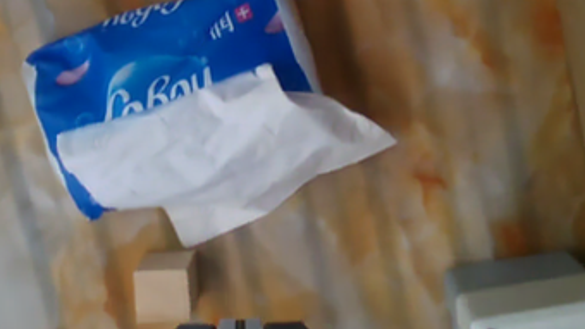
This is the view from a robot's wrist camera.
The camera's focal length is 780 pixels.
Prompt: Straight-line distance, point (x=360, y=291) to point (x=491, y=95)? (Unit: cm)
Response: 13.4 centimetres

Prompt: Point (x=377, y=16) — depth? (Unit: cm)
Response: 42.1 centimetres

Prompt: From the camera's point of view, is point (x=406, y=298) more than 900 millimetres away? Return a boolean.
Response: false

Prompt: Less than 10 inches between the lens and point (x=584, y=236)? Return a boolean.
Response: false

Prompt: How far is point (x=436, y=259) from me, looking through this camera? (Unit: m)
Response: 0.452 metres

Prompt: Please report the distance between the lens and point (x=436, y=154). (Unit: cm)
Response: 43.8 centimetres

